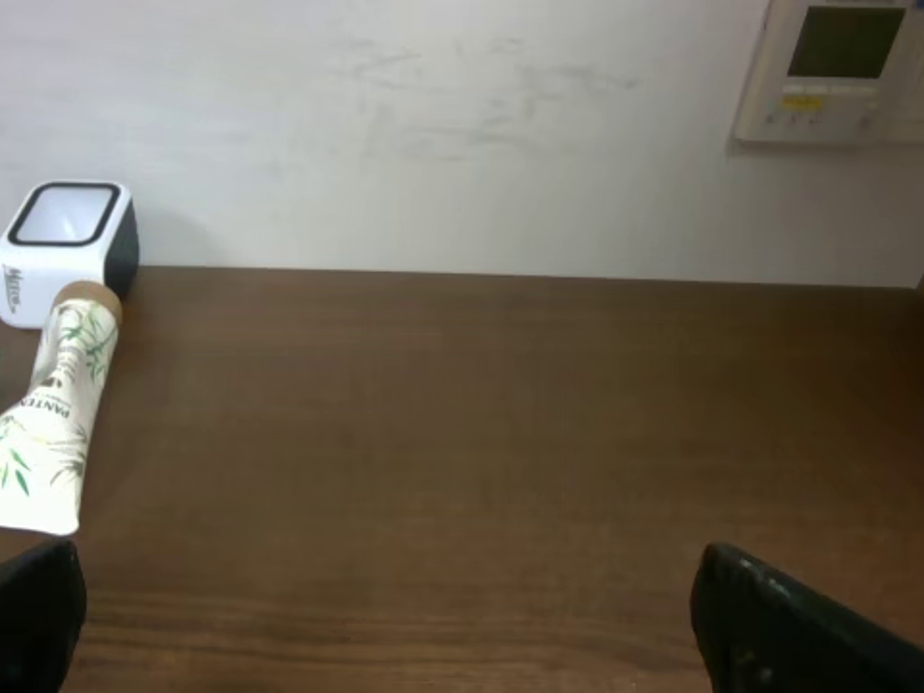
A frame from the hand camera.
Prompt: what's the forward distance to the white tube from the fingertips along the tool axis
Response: Ignoring sideways offset, the white tube is ahead of the fingertips along the tool axis by 0.180 m.

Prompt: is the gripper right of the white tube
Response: Yes

